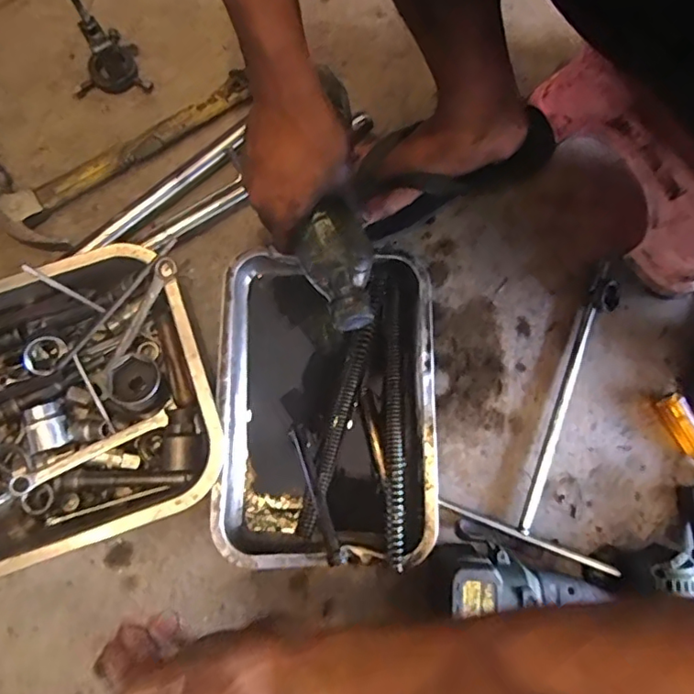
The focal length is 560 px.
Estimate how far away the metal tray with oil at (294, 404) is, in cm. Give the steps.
Opposite edges: (268, 250), (268, 570)
True span ≈ 32.0 cm
Apparent span = 570 − 250 = 320 px
Distance from the camera = focal length × true span / apparent span = 560 × 32.0 / 320 = 56.0 cm
